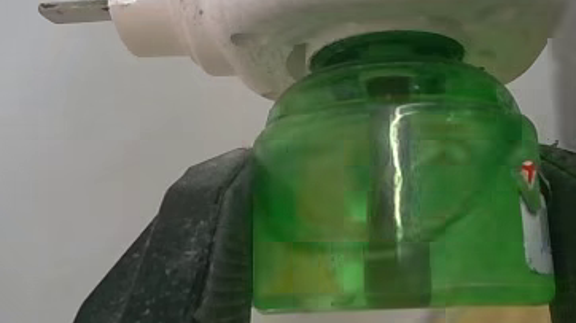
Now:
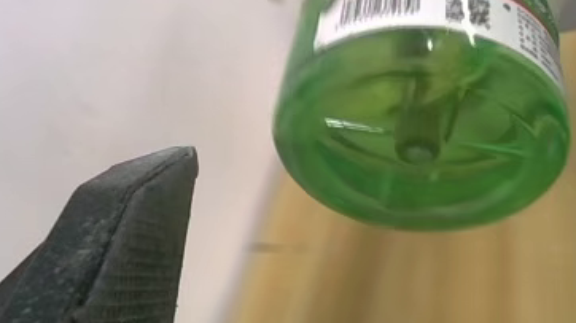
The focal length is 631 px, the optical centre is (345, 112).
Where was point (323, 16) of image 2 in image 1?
moved
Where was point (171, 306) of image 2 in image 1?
on the gripper
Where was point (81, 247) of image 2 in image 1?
on the gripper
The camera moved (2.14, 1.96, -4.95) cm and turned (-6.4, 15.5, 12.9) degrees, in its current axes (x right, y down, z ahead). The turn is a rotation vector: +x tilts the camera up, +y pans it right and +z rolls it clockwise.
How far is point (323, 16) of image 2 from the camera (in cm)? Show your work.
In image 1: it moved, so can't triangulate
Estimated depth ≈ 10.0 cm
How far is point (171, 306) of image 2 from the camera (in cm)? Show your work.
In image 1: it moves with the camera, so can't triangulate
Estimated depth ≈ 9.0 cm
